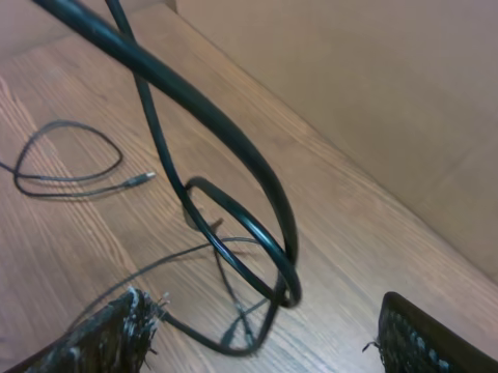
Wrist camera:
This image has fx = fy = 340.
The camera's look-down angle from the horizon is 58 degrees.
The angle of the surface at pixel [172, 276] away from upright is 90 degrees.
